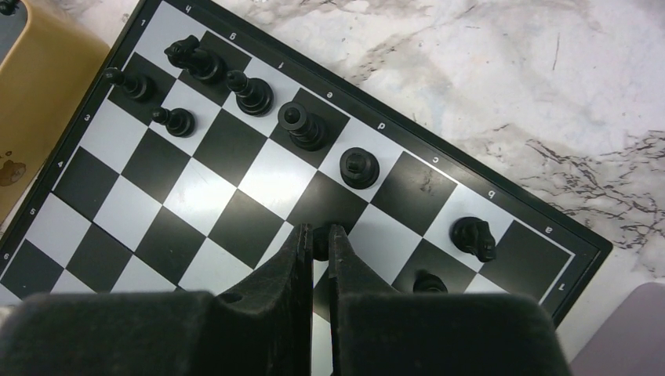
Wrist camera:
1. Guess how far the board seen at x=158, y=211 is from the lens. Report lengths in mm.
It's 188 millimeters away.
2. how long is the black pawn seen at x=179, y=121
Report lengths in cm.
2.1 centimeters, roughly.
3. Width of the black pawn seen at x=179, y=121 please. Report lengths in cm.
Looks like 1.3 centimeters.
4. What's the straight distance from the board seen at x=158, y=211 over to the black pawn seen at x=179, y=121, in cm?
About 5.2 centimeters, straight-line.
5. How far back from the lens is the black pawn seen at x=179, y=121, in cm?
The camera is 17.9 centimeters from the black pawn seen at x=179, y=121.
